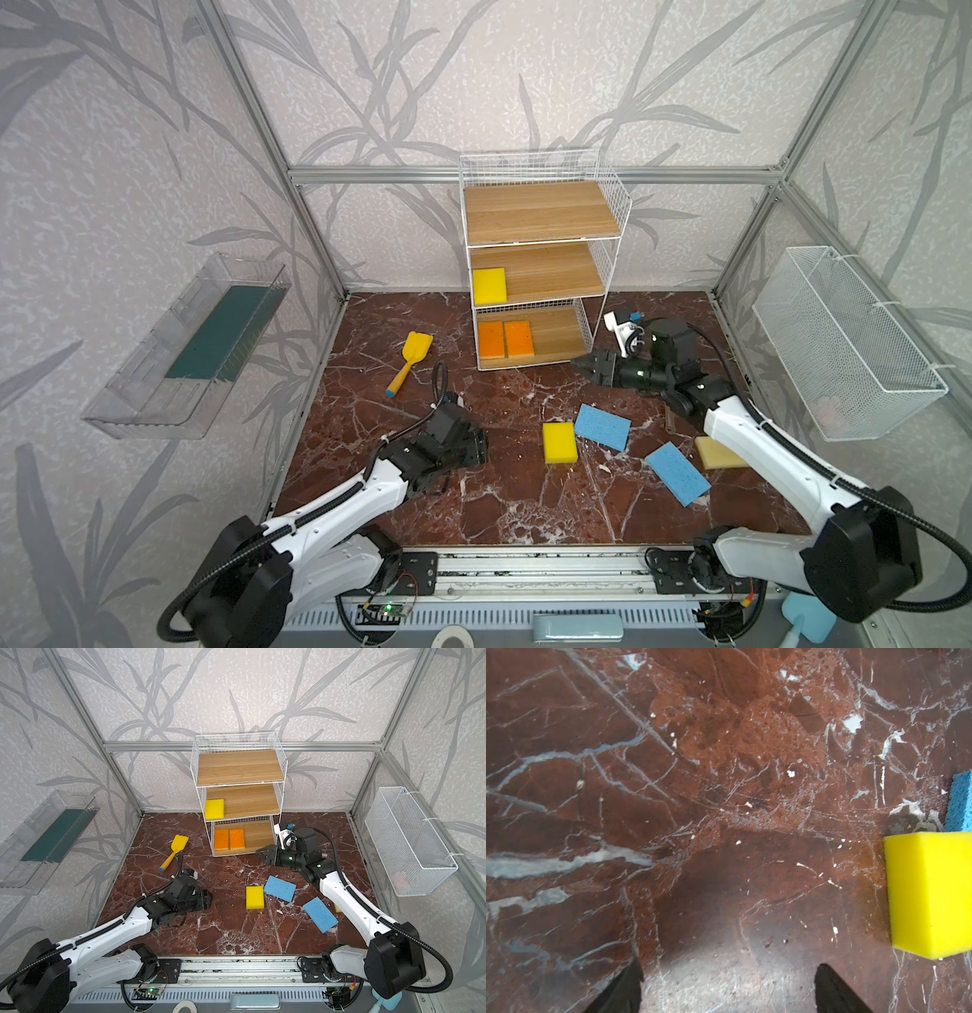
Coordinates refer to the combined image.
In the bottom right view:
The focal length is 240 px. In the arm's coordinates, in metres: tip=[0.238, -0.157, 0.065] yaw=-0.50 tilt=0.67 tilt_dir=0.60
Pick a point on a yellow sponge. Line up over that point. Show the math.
Yellow sponge: at (935, 894)
Spot straight below the gripper: (693, 940)
Gap right in the picture ≈ 0.172 m
Gap up in the picture ≈ 0.022 m
Picture right, in the arm's axes = (cos(yaw), sin(yaw)) = (cos(-0.50), sin(-0.50)) = (0.878, -0.479)
Picture up, in the arm's axes = (-sin(yaw), cos(yaw)) = (0.479, 0.878)
Move = gap right × picture right + gap up × picture up = 0.172 × (0.878, -0.479) + 0.022 × (0.479, 0.878) = (0.162, -0.063) m
New position = tip + move = (0.238, -0.157) + (0.162, -0.063) = (0.400, -0.220) m
Distance to move = √(0.162² + (-0.063)²) = 0.174 m
Lined up before the move (within 0.02 m)? 0.174 ≥ 0.02, so no
